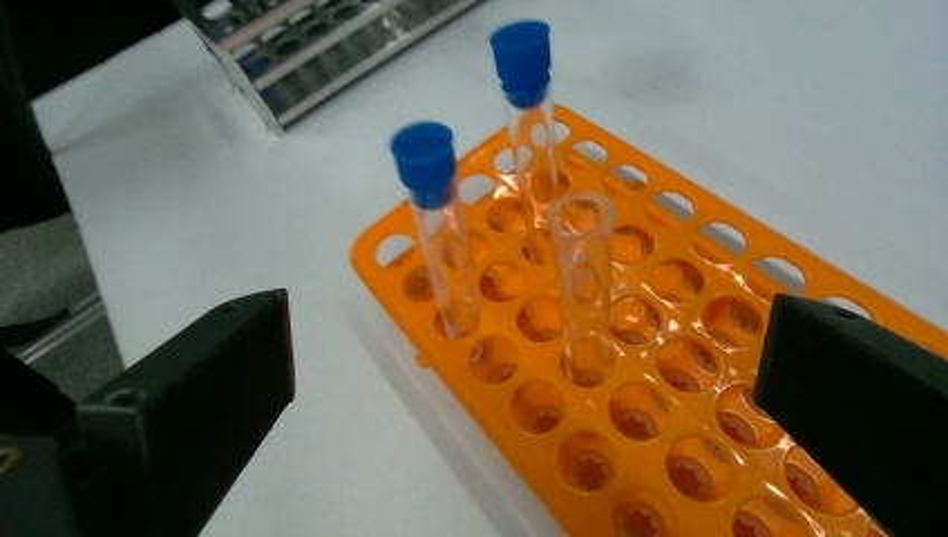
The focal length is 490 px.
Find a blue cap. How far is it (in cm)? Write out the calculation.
Position in the image: (522, 39)
Opposite edges: (496, 66), (548, 63)
Apparent span = sqrt((548 - 496)**2 + (66 - 63)**2) = 52 px
Actual span ~ 1.4 cm
Depth = focal length * actual span / apparent span = 490 * 1.4 / 52 = 13.2 cm
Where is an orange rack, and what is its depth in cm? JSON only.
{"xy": [649, 453], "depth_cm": 14.3}
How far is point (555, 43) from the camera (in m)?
0.34
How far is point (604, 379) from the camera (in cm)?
15.9
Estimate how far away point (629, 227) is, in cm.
18.7
